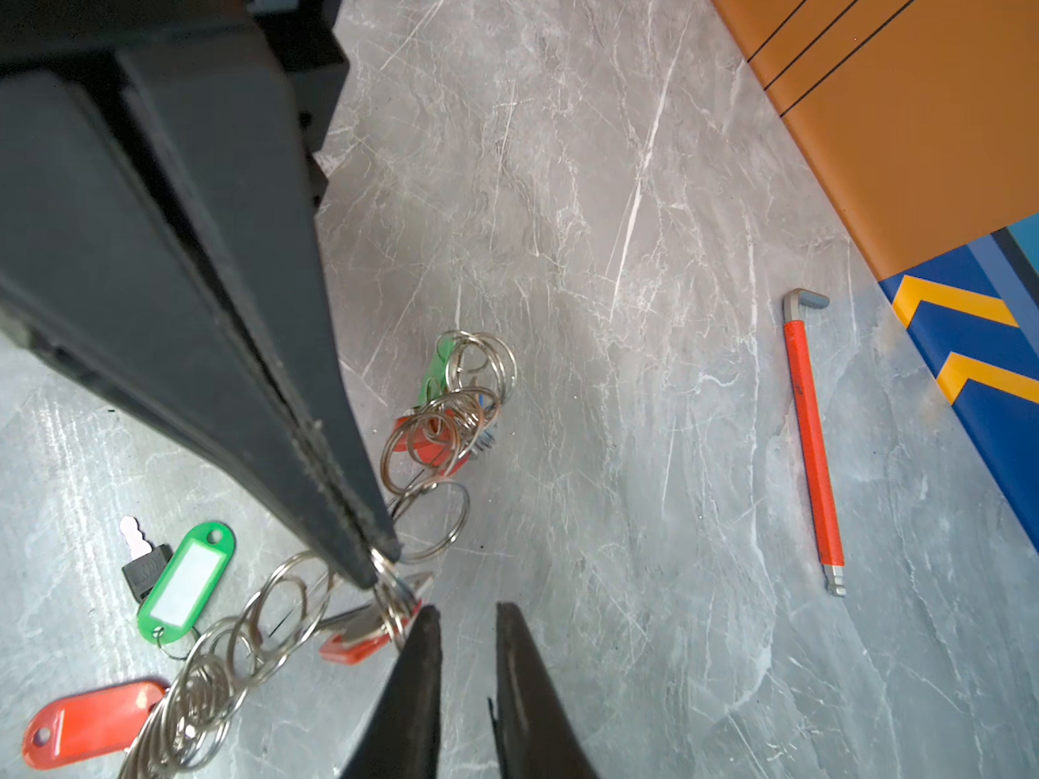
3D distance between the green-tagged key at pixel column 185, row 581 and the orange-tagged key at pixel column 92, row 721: 57 mm
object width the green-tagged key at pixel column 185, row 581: 24 mm
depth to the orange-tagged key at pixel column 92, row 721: 180 mm
